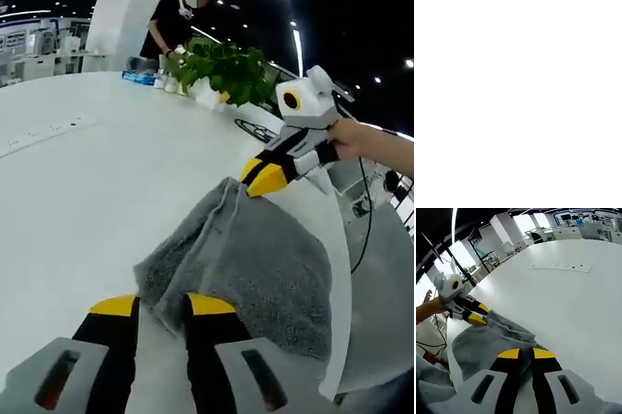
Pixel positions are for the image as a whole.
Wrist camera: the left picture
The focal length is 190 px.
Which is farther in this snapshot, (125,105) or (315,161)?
(125,105)

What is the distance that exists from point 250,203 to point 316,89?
0.178 metres

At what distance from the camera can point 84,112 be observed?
0.307 metres

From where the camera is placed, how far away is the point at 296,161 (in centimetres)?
20.0

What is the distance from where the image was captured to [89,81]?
0.509 metres

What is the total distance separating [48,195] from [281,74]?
7148 mm

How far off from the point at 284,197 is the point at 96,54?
10.049ft

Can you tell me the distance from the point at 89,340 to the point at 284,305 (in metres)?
0.135

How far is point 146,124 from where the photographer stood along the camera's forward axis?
351 mm

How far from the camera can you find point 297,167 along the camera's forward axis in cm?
20.3

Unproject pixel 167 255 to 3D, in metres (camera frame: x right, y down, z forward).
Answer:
(-0.029, 0.037, 0.142)

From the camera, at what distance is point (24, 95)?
29.1 centimetres

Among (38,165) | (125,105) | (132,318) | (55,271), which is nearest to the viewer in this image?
(132,318)

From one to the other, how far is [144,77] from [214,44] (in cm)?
32.7

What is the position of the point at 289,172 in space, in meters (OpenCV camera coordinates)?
(0.096, -0.039, 0.207)

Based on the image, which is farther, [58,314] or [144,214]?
[144,214]

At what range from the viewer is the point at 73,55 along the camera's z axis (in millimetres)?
1456

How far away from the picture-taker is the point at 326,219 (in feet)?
1.321

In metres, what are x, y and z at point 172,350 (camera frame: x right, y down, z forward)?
(-0.020, 0.104, 0.111)

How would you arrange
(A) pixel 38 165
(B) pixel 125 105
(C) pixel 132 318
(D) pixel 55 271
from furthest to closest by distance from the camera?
(B) pixel 125 105, (A) pixel 38 165, (D) pixel 55 271, (C) pixel 132 318

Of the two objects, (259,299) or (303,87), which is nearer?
(259,299)

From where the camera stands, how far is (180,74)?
55.6 cm

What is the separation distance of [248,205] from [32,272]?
8.58 inches
